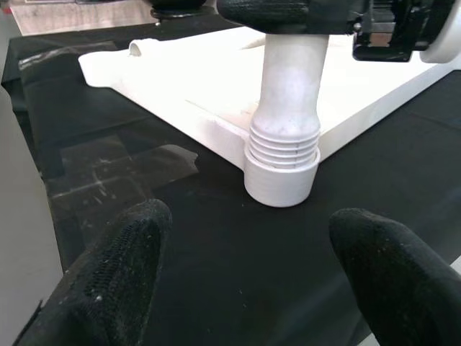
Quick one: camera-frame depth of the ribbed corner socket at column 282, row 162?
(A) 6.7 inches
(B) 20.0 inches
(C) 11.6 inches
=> (A)
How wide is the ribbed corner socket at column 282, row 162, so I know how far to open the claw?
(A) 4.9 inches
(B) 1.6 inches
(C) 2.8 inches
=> (B)
